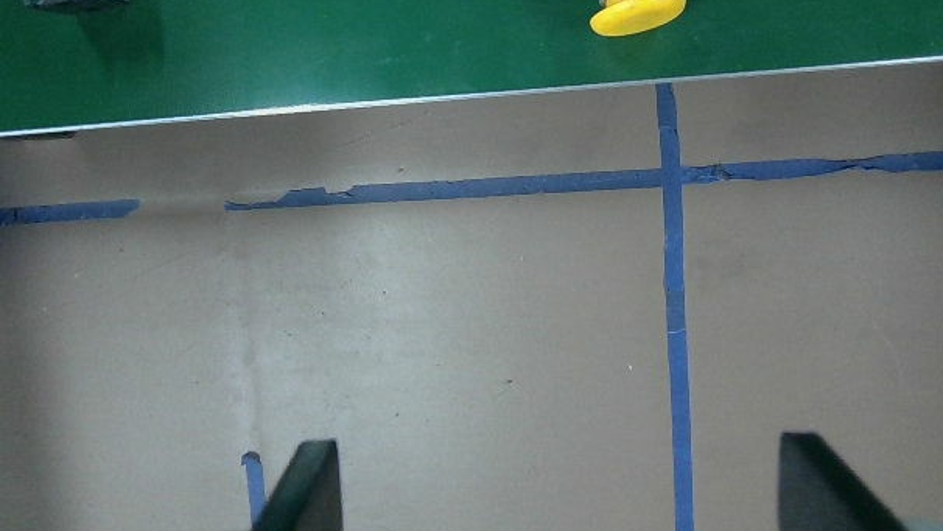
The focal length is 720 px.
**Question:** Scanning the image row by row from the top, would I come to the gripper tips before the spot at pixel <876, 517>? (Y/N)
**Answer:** Y.

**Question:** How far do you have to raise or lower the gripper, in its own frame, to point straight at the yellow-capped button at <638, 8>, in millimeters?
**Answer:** up by 116

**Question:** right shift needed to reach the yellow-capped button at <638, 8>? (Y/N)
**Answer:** Y.

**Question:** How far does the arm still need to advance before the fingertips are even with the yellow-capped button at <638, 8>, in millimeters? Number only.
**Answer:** 133

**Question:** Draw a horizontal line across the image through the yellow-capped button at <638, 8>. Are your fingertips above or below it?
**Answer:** Below.

